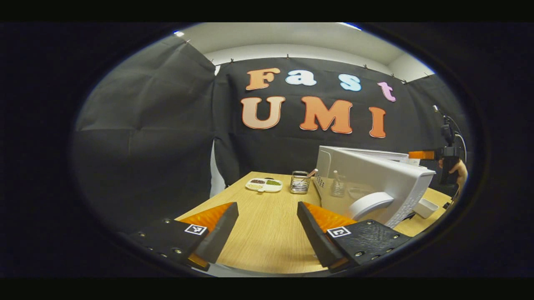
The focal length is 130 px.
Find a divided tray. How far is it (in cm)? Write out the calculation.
Pixel: (264, 184)
Edge pixels: (245, 184), (282, 185)
Apparent span = sqrt((282 - 245)^2 + (185 - 184)^2) = 37 px
Physical span ≈ 17.8 cm
Distance from the camera = focal length * physical span / apparent span = 130 * 17.8 / 37 = 62.5 cm
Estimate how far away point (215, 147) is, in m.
1.070
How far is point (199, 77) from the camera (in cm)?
82.1
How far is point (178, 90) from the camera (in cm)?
65.0
